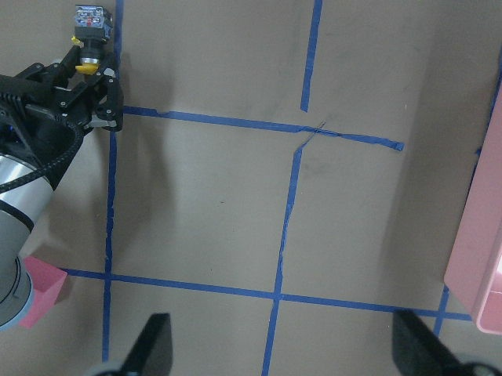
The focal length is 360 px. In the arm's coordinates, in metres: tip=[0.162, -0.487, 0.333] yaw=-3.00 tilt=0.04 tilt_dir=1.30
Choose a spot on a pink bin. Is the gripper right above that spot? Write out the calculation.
Pink bin: pixel (473, 277)
Spot straight below the gripper: (267, 197)
Error right in the image ≈ 0.241 m
Error up in the image ≈ -0.091 m
Image right, in the arm's axes = (cos(yaw), sin(yaw)) = (cos(-3.00), sin(-3.00)) = (-0.990, -0.141)
Image up, in the arm's axes = (-sin(yaw), cos(yaw)) = (0.141, -0.990)
Move = error right × image right + error up × image up = 0.241 × (-0.990, -0.141) + (-0.091) × (0.141, -0.990) = (-0.251, 0.056) m
Target = tip + move = (0.162, -0.487) + (-0.251, 0.056) = (-0.089, -0.431) m
Distance to move = √((-0.251)² + 0.056²) = 0.257 m
Lined up (within 0.02 m)? 0.257 ≥ 0.02, so no
